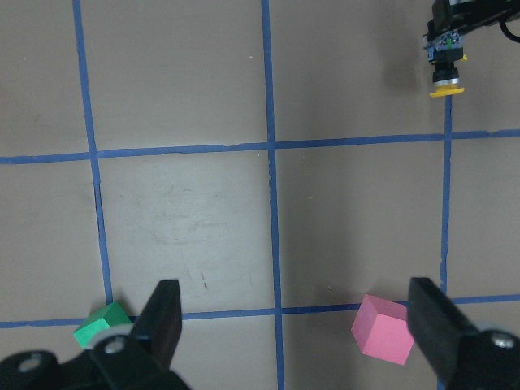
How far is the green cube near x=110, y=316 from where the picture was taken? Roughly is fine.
Roughly 507mm.
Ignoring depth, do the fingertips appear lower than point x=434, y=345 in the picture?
No.
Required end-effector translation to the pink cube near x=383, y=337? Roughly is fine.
Right: 133mm, down: 212mm and forward: 296mm.
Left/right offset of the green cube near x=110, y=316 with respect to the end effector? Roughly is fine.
Left: 226mm.
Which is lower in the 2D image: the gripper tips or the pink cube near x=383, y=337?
The pink cube near x=383, y=337.
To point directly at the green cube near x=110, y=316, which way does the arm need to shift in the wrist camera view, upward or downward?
Down.
